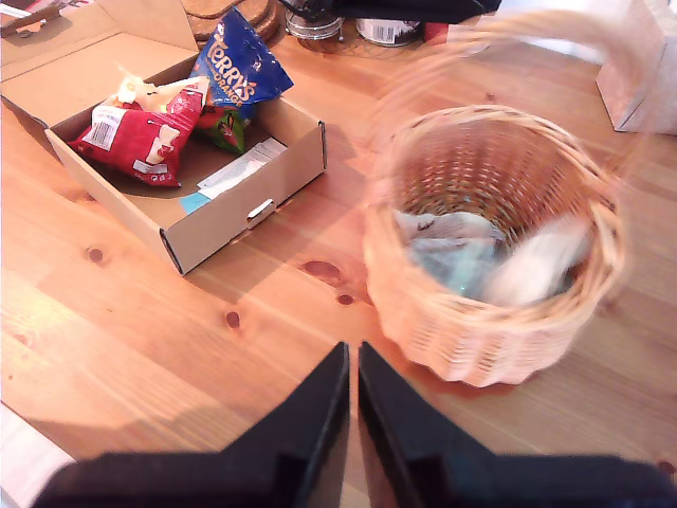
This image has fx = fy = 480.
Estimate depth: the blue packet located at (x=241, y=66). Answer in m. 0.494 meters
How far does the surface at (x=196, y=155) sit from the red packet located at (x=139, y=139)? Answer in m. 0.088 meters
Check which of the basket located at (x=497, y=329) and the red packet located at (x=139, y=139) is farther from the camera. the red packet
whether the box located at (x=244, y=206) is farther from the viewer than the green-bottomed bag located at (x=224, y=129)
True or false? false
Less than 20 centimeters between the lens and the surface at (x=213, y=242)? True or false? false
